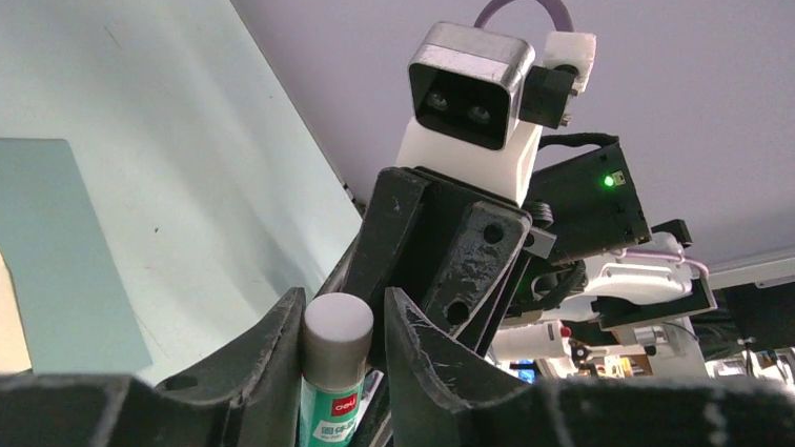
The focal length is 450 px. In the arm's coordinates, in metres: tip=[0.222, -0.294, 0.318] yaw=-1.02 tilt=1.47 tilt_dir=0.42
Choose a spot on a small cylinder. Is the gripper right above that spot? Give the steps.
Small cylinder: at (338, 325)
Going straight down, the gripper lands at: (2, 409)
Gap right in the image ~ -0.017 m (measured parallel to the ground, though from here the point appears right of the landing spot)
Gap up in the image ~ -0.016 m (measured parallel to the ground, though from here the point appears above the landing spot)
Image right, in the arm's axes = (cos(yaw), sin(yaw)) = (cos(-1.02), sin(-1.02)) = (0.523, -0.852)
Image up, in the arm's axes = (-sin(yaw), cos(yaw)) = (0.852, 0.523)
Move = gap right * image right + gap up * image up = -0.017 * (0.523, -0.852) + (-0.016) * (0.852, 0.523) = (-0.023, 0.006) m
Goal = tip + move = (0.222, -0.294) + (-0.023, 0.006) = (0.199, -0.288) m
Length of the move = sqrt((-0.023)**2 + 0.006**2) = 0.024 m
Lined up (within 0.02 m)? 0.024 >= 0.02, so no
